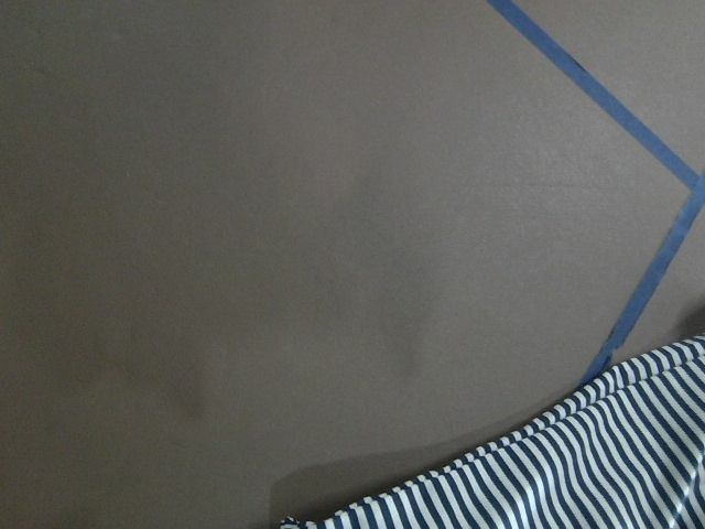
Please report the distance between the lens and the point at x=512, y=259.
25.4 centimetres from the camera.
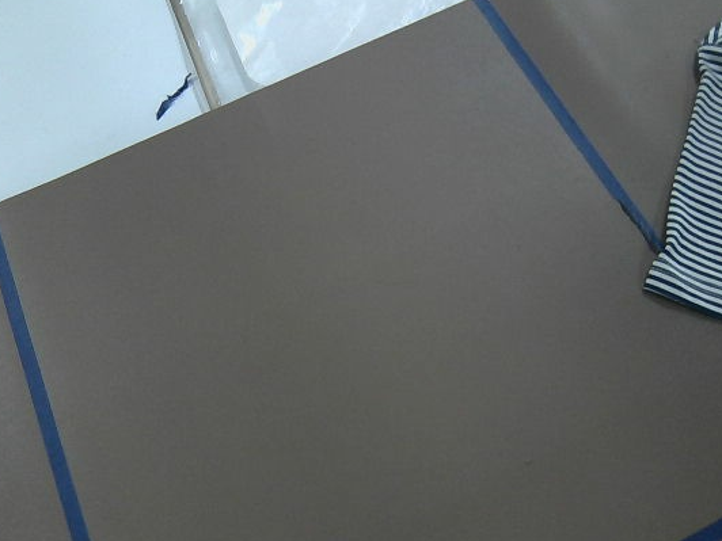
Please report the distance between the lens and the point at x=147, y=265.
43.7 centimetres from the camera.
